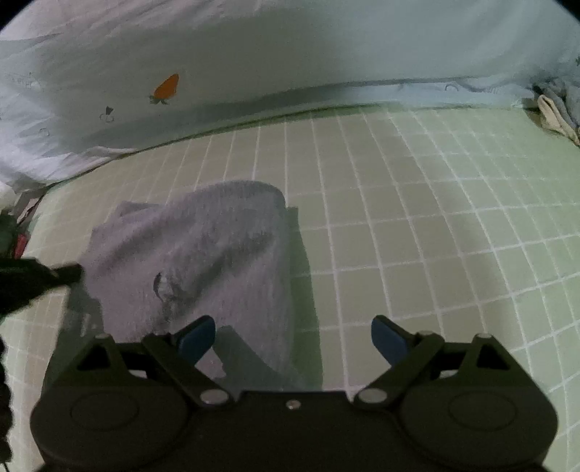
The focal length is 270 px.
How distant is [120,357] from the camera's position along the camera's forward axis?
64mm

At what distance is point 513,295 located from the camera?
0.176 m

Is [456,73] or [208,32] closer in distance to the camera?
[208,32]

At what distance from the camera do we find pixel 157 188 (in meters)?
0.331

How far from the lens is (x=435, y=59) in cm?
27.4

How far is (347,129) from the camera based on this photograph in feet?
1.085

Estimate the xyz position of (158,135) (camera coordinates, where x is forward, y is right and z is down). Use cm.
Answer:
(38.2, -23.2, -19.7)

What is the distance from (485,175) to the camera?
0.828 feet

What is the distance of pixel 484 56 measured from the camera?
0.839 ft

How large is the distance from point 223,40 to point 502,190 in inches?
14.74

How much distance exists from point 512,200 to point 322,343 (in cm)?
25.6

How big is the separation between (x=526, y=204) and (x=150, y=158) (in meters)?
0.540

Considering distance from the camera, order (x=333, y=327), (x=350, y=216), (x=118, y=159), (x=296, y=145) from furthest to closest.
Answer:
(x=118, y=159)
(x=296, y=145)
(x=350, y=216)
(x=333, y=327)

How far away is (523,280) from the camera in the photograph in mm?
180

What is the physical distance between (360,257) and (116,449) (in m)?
0.211

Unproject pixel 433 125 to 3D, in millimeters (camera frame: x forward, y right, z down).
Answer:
(315, 192, -180)

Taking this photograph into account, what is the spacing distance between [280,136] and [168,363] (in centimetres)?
33.6

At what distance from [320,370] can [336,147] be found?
0.253 metres

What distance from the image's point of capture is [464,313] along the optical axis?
0.179m

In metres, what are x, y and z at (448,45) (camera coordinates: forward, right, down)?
(0.251, 0.214, -0.292)

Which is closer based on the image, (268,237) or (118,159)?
(268,237)

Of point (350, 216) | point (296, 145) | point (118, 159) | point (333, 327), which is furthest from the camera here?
point (118, 159)

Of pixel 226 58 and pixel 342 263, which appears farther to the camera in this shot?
pixel 226 58
